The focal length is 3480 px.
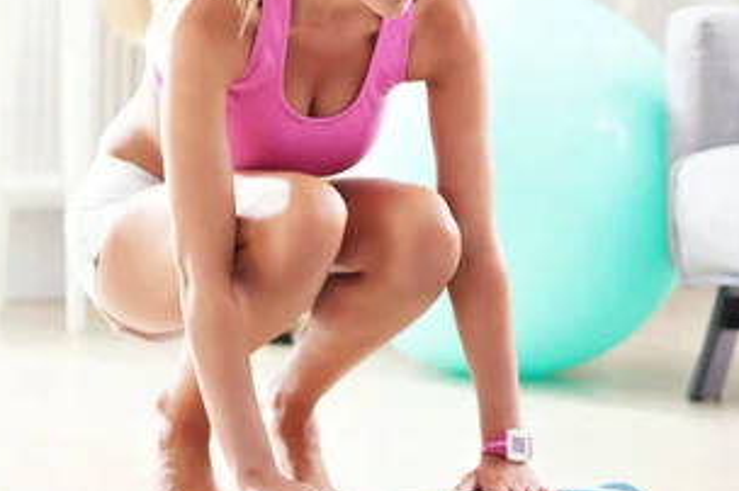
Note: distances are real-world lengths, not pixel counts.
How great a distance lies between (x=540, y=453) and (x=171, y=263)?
37.7 inches

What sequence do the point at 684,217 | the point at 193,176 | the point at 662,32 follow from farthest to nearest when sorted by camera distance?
1. the point at 662,32
2. the point at 684,217
3. the point at 193,176

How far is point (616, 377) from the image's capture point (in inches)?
210

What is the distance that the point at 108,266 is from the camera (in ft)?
12.2

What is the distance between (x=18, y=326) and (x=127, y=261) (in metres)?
2.32

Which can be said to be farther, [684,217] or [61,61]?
[61,61]

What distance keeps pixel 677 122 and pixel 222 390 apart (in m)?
1.84

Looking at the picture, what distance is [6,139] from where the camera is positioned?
631 cm

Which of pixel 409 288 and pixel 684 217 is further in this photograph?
pixel 684 217

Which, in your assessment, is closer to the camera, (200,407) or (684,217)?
(200,407)

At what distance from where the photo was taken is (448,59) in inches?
139

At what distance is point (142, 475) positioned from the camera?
13.3 feet

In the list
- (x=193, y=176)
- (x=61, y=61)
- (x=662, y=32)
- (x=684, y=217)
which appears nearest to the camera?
(x=193, y=176)

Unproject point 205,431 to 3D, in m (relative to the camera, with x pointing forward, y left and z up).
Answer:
(3.69, 0.17, -0.20)

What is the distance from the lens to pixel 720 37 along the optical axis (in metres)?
5.05

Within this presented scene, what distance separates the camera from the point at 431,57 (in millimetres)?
3545

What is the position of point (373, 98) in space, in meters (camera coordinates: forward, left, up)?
(3.58, 0.00, 0.15)

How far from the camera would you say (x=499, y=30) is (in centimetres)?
504

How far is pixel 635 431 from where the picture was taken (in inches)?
183

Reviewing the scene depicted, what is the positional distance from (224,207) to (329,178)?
0.38 metres

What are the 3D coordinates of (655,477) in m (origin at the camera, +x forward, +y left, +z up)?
(4.18, -0.34, -0.28)

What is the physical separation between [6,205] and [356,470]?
2169 mm

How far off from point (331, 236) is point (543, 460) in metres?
0.92
